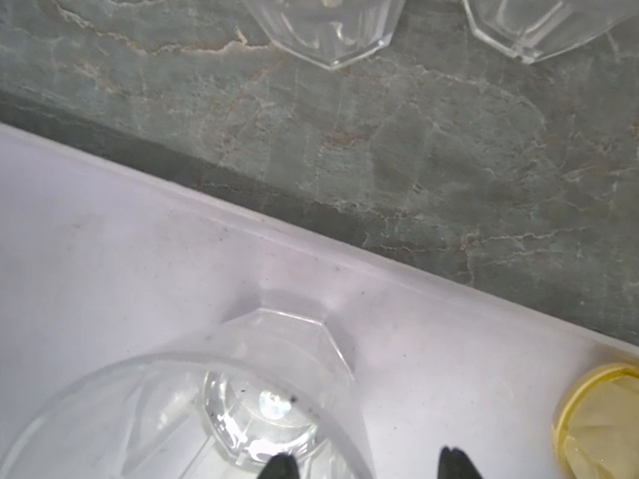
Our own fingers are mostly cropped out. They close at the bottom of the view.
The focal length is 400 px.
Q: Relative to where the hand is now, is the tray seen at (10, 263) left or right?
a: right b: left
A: b
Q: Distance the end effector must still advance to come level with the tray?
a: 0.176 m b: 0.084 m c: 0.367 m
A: b
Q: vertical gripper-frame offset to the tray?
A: up by 0.007 m
